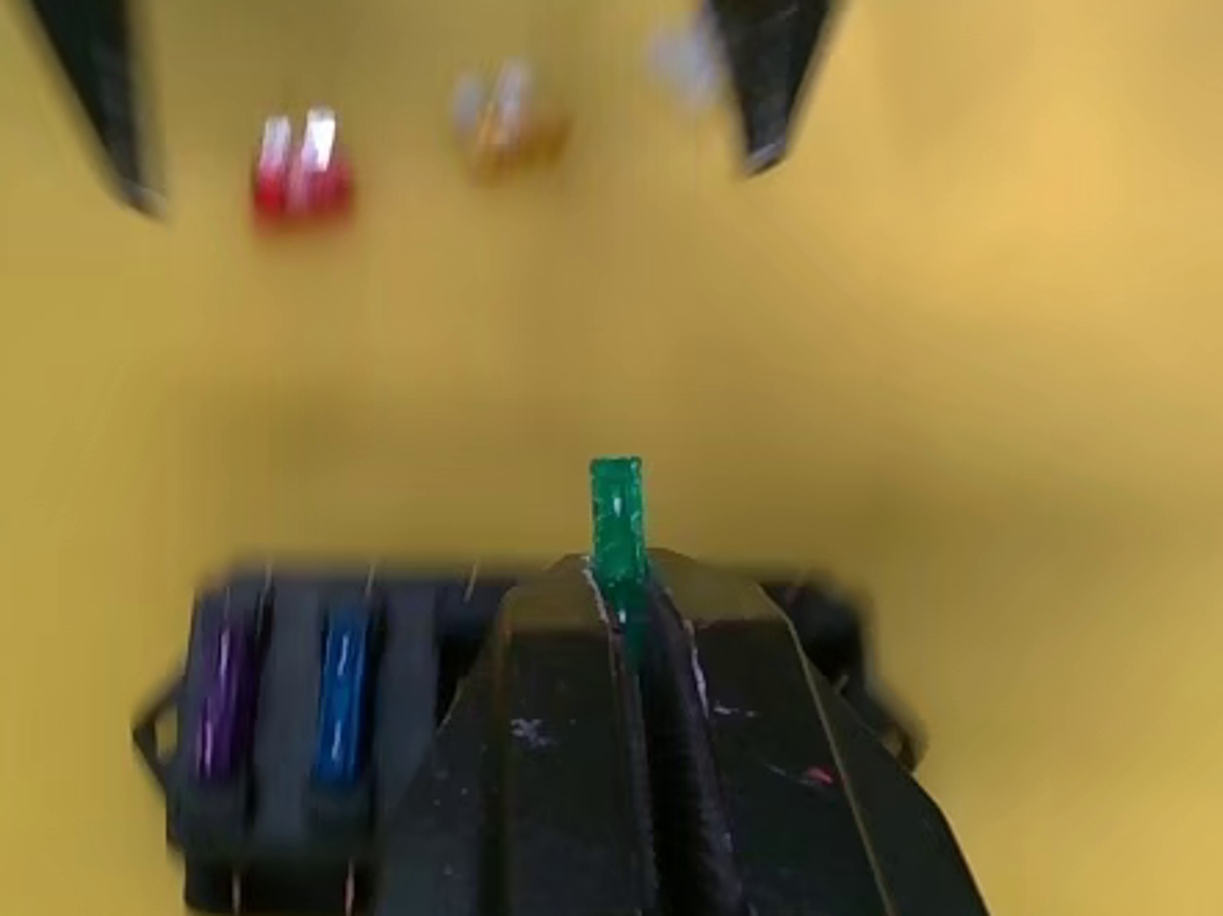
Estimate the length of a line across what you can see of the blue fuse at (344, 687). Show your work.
Physical span ~ 2.4 cm
Opposite edges: (335, 790), (351, 608)
Span in the image = sqrt((351 - 335)**2 + (790 - 608)**2) = 183 px
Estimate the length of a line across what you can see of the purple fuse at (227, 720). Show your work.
Physical span ~ 2.1 cm
Opposite edges: (215, 781), (247, 624)
Span in the image = sqrt((247 - 215)**2 + (781 - 624)**2) = 160 px
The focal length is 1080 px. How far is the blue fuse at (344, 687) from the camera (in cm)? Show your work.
Distance from the camera = focal length * physical span / span in the image = 1080 * 2.4 / 183 = 14.2 cm
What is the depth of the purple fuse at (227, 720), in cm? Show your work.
Distance from the camera = focal length * physical span / span in the image = 1080 * 2.1 / 160 = 14.2 cm
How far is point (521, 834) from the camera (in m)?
0.06
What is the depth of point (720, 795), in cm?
6.4
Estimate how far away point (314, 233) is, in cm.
20.1
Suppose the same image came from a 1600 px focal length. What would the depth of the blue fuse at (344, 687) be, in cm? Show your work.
Distance from the camera = focal length * physical span / span in the image = 1600 * 2.4 / 183 = 21.0 cm
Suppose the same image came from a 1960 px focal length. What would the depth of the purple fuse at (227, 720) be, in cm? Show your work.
Distance from the camera = focal length * physical span / span in the image = 1960 * 2.1 / 160 = 25.7 cm
